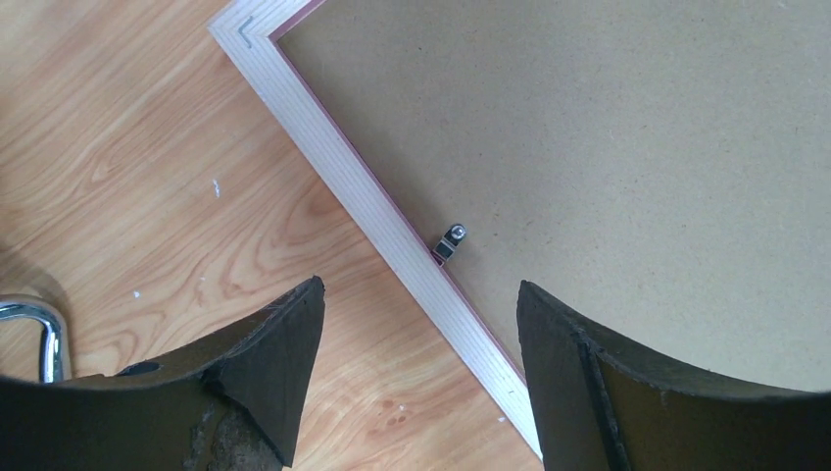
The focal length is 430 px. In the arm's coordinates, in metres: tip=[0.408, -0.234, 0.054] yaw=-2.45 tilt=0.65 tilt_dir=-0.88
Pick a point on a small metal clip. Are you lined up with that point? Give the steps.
Small metal clip: pixel (442, 252)
Spot straight below the gripper: (419, 259)
Offset right in the image ~ 0.010 m
Offset up in the image ~ 0.004 m
Image right, in the arm's axes = (cos(yaw), sin(yaw)) = (cos(-2.45), sin(-2.45)) = (-0.770, -0.638)
Image up, in the arm's axes = (-sin(yaw), cos(yaw)) = (0.638, -0.770)
Move = offset right * image right + offset up * image up = 0.010 * (-0.770, -0.638) + 0.004 * (0.638, -0.770) = (-0.005, -0.009) m
New position = tip + move = (0.408, -0.234) + (-0.005, -0.009) = (0.403, -0.243) m
Length of the move = sqrt((-0.005)**2 + (-0.009)**2) = 0.010 m
Lined up (within 0.02 m)? 0.010 < 0.02, so yes
